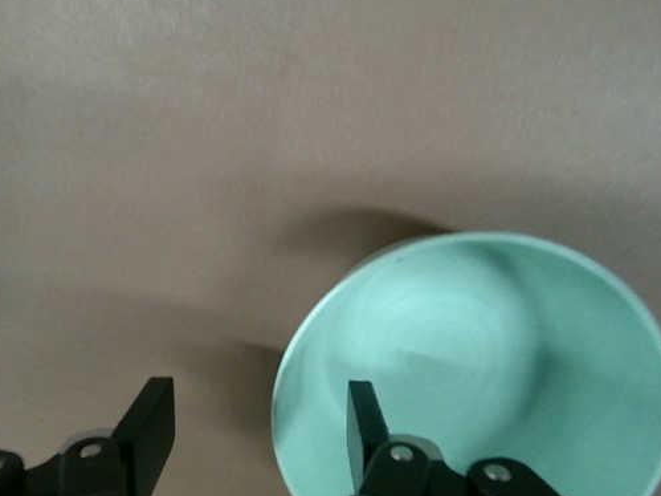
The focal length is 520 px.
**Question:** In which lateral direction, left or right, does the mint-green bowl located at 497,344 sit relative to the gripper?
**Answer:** That's right.

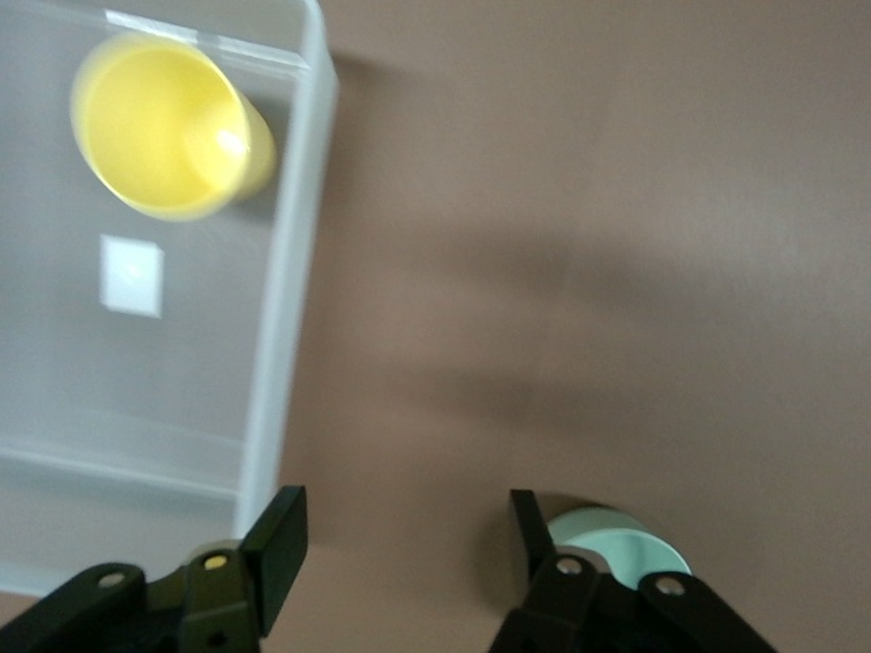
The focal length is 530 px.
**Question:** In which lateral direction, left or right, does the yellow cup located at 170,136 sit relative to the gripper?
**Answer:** That's left.

